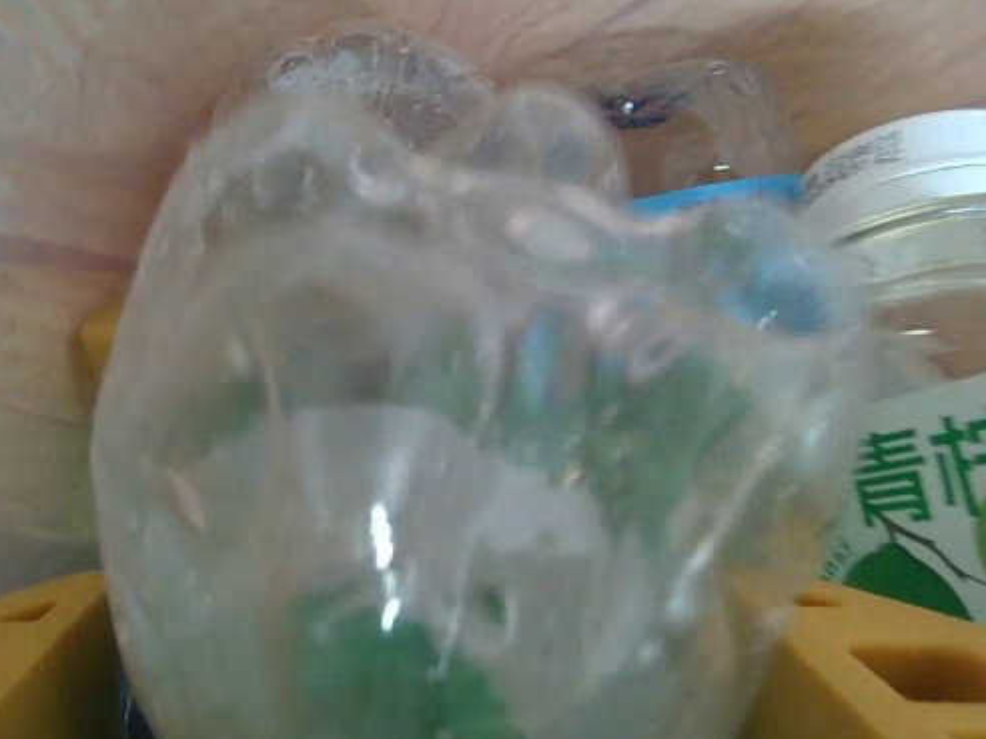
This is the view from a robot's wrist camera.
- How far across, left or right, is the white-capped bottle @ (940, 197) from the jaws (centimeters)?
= right by 9
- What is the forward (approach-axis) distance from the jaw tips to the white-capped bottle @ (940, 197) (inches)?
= 2
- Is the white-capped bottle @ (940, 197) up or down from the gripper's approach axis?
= up
